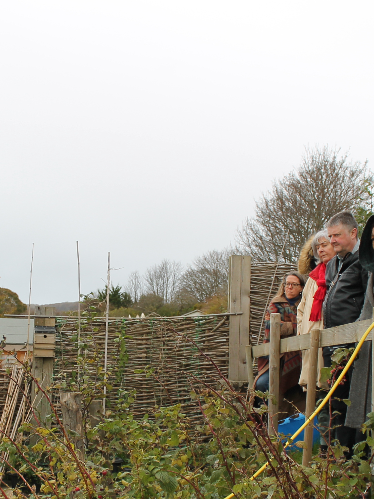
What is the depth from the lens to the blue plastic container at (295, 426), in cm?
460.2
